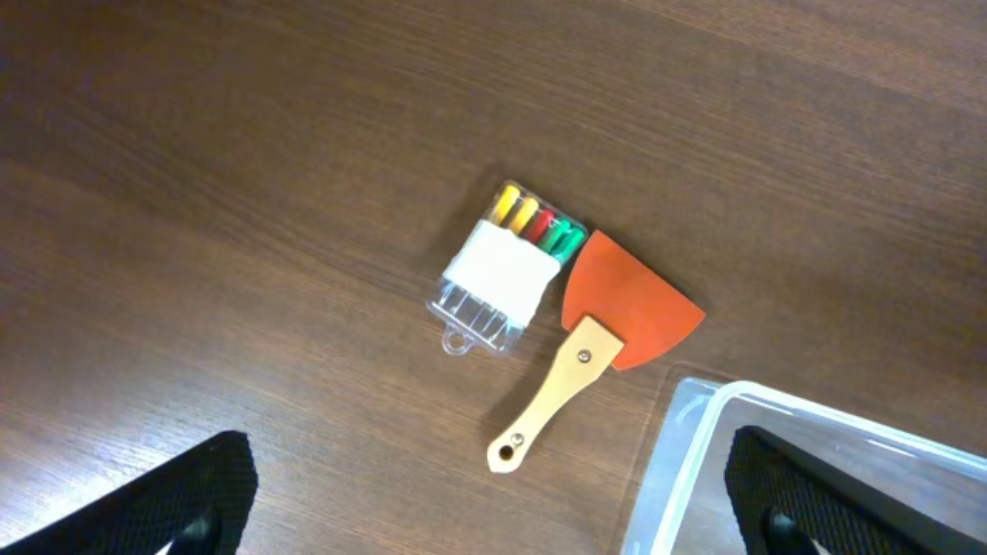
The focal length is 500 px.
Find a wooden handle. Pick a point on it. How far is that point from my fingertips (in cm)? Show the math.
Where the fingertips would meet: at (490, 456), depth ≈ 9.5 cm
Wooden handle: at (591, 347), depth ≈ 35.6 cm
Ahead = object depth - fingertip depth = 35.6 - 9.5 = 26.1 cm
Right of the fingertips ≈ 6.9 cm
Down from the fingertips ≈ 1.5 cm
Distance = √(ahead² + right² + down²) = √(26.1² + 6.9² + 1.5²) = 27.0 cm
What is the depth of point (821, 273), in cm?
36.4
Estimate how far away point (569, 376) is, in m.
0.357
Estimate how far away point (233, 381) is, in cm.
38.7
